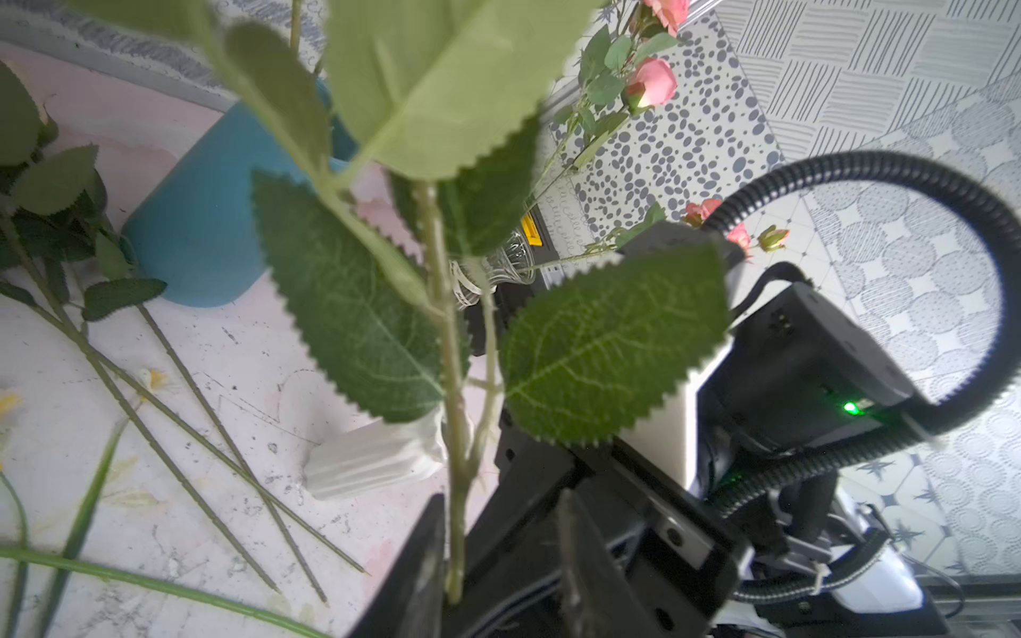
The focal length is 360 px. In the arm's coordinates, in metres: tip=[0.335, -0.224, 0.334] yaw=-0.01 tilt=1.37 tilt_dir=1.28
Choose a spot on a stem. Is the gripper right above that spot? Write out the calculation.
Stem: at (455, 525)
Going straight down, the gripper lands at: (107, 605)
Error right in the image: about -0.003 m
Error up in the image: about -0.002 m
Image right, in the arm's axes = (cos(yaw), sin(yaw)) = (cos(-0.01), sin(-0.01)) = (1.000, -0.010)
Image up, in the arm's axes = (-sin(yaw), cos(yaw)) = (0.010, 1.000)
Move = error right * image right + error up * image up = -0.003 * (1.000, -0.010) + (-0.002) * (0.010, 1.000) = (-0.003, -0.002) m
New position = tip + move = (0.335, -0.224) + (-0.003, -0.002) = (0.332, -0.226) m
Distance to move = sqrt((-0.003)^2 + (-0.002)^2) = 0.004 m
Lined up (within 0.02 m)? 0.004 < 0.02, so yes
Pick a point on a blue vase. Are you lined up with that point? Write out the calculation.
Blue vase: at (211, 221)
Going straight down, the gripper lands at: (107, 605)
Error right in the image: about -0.090 m (as if seen from straight overhead; perspective puts the point's pixel right of the landing spot)
Error up in the image: about 0.190 m
Image right, in the arm's axes = (cos(yaw), sin(yaw)) = (cos(-0.01), sin(-0.01)) = (1.000, -0.010)
Image up, in the arm's axes = (-sin(yaw), cos(yaw)) = (0.010, 1.000)
Move = error right * image right + error up * image up = -0.090 * (1.000, -0.010) + 0.190 * (0.010, 1.000) = (-0.088, 0.191) m
New position = tip + move = (0.335, -0.224) + (-0.088, 0.191) = (0.247, -0.033) m
Distance to move = sqrt((-0.088)^2 + 0.191^2) = 0.210 m
Lined up (within 0.02 m)? 0.210 >= 0.02, so no
